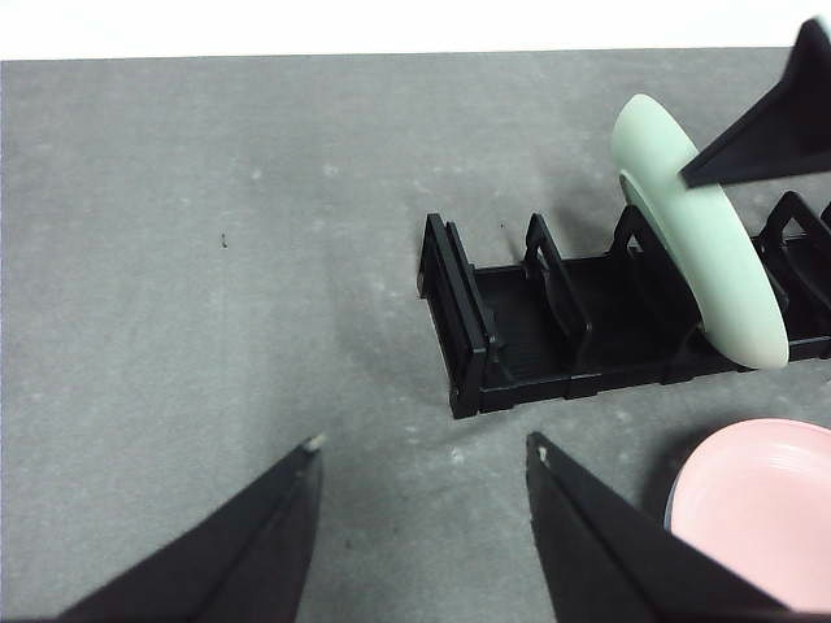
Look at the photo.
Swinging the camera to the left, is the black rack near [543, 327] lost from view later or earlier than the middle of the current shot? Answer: earlier
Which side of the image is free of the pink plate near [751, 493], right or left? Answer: left
